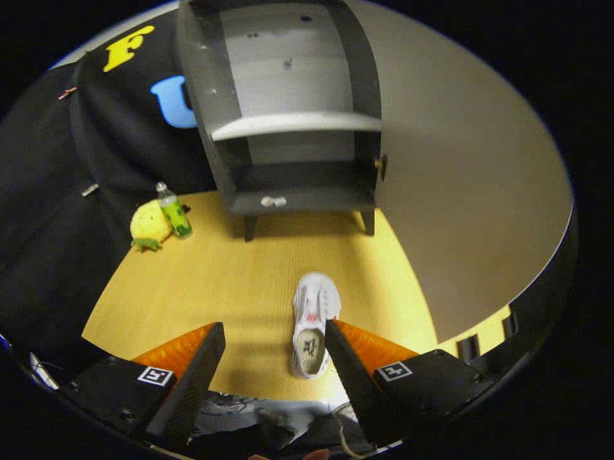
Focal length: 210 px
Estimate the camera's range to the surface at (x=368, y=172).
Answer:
49.7 centimetres
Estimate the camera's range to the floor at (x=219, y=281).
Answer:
44.6 centimetres
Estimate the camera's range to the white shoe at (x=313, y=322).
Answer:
30.5 centimetres
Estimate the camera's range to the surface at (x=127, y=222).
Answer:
74.5 centimetres
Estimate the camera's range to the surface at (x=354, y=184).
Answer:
52.4 centimetres
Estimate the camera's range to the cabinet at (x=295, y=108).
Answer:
52.6 centimetres
